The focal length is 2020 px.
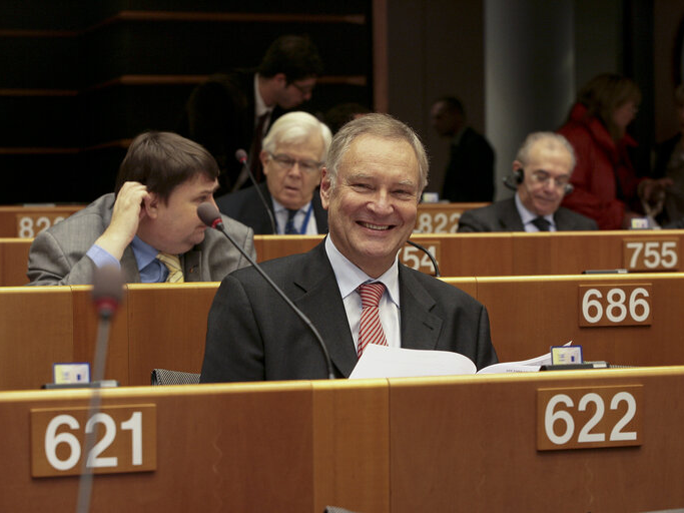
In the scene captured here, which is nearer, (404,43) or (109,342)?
(109,342)

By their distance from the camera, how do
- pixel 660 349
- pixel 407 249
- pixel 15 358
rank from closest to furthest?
pixel 15 358 → pixel 660 349 → pixel 407 249

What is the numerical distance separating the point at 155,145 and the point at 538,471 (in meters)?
3.19

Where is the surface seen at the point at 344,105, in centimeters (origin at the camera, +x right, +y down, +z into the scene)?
(1, -97, 1304)

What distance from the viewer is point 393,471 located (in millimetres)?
2859

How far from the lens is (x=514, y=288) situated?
5641mm

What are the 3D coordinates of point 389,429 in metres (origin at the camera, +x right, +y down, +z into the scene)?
(0.07, 0.24, 2.87)

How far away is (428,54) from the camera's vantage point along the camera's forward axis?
55.1ft

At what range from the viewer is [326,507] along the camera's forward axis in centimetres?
256

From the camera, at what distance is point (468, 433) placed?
2900 mm

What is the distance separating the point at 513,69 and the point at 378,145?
13.5m

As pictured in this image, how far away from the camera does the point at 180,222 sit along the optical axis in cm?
584

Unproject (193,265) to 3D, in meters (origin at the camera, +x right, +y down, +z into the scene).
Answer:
(-0.45, 0.03, 6.13)

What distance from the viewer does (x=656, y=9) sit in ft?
53.2

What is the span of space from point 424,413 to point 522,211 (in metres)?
6.58

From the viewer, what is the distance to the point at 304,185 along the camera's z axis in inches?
344

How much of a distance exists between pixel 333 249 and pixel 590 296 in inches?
56.3

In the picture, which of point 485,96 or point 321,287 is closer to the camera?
point 321,287

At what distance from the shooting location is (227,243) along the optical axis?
6.18m

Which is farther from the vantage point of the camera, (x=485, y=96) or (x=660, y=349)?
(x=485, y=96)

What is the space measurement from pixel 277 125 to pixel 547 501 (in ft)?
20.0

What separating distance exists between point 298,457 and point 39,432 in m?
0.38

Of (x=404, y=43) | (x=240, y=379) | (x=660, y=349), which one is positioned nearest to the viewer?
(x=240, y=379)
